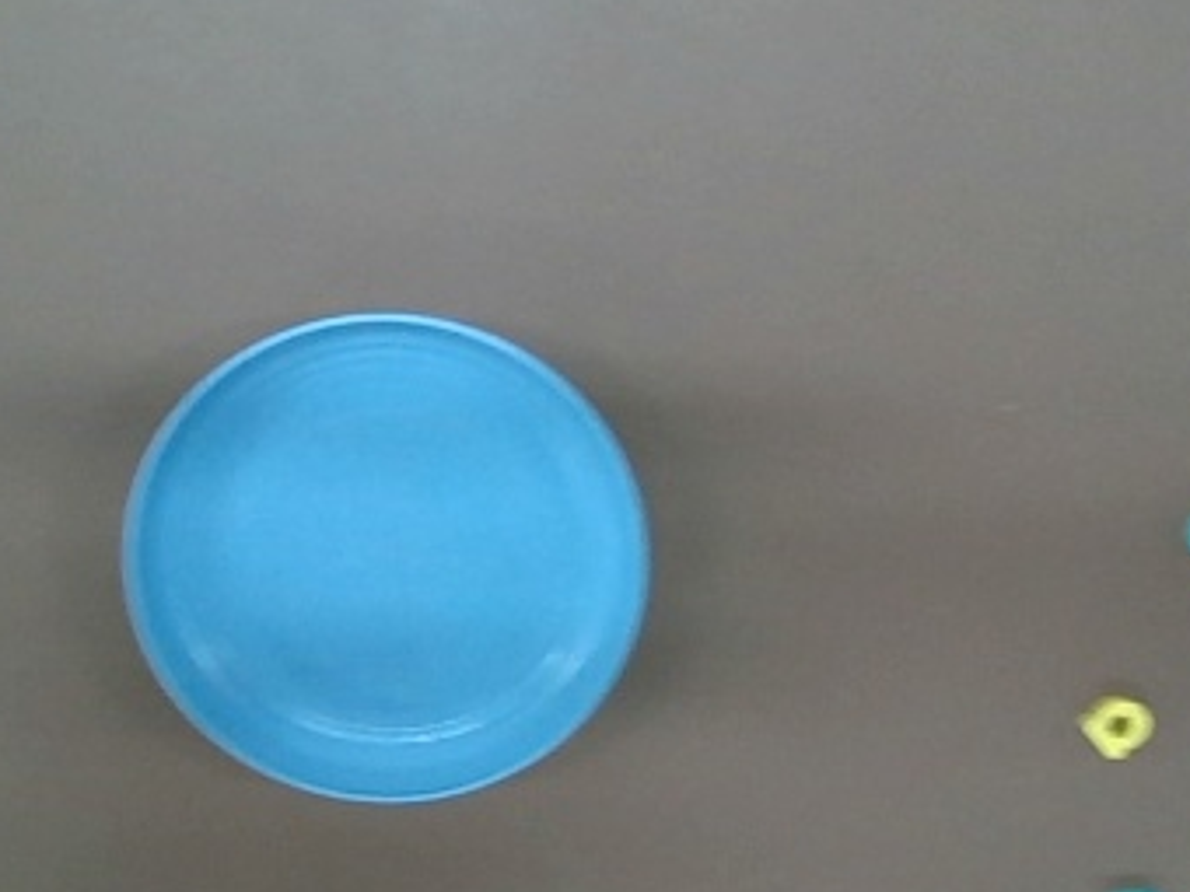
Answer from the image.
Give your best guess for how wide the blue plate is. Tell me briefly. The blue plate measures 19.8 cm across.
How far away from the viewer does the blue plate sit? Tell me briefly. Seen from the camera, the blue plate lies at a depth of 53.8 cm.
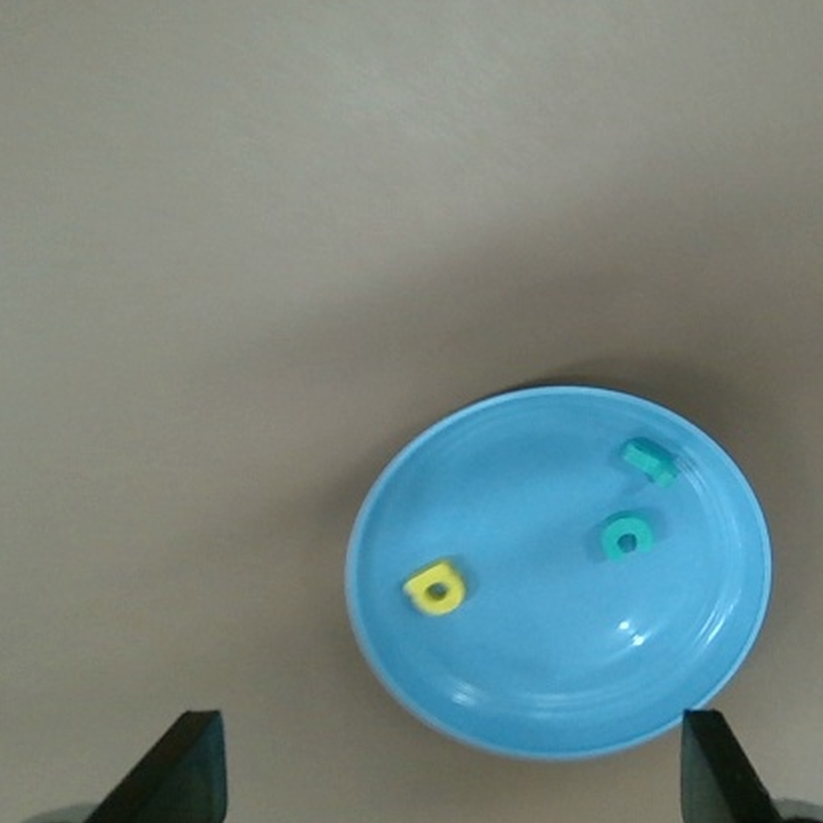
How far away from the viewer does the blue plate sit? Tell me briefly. Seen from the camera, the blue plate lies at a depth of 39.7 cm.
